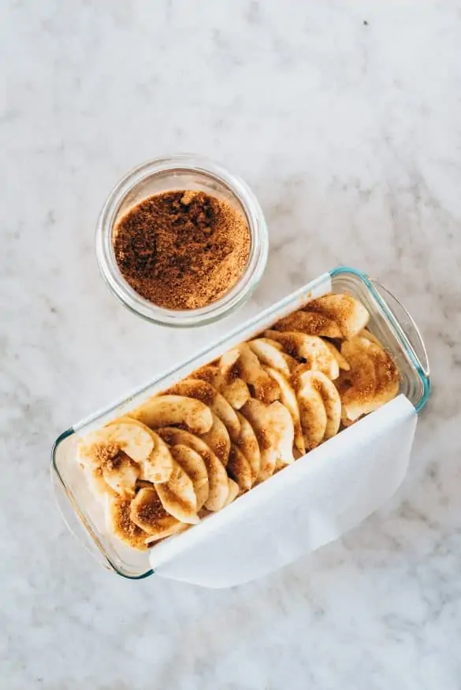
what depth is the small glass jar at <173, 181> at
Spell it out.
Seven hundred ninety-eight millimetres
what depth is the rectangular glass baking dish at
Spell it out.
Seven hundred seventy-eight millimetres
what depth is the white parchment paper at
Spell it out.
Seven hundred sixty-three millimetres
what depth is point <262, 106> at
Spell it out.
Eight hundred thirty-six millimetres
